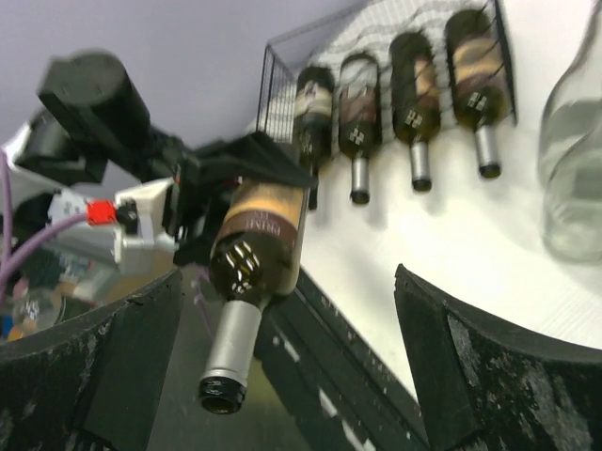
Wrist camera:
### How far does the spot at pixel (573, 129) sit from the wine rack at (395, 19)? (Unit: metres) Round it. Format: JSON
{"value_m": 0.51}

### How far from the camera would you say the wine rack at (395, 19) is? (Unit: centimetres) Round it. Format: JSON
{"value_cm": 75}

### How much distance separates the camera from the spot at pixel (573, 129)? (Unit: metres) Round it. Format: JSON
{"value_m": 0.36}

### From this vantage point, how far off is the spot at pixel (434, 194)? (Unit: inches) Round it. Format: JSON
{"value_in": 22}

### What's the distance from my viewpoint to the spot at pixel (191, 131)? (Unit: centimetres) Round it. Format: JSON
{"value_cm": 82}

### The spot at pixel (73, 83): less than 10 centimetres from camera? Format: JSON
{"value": false}

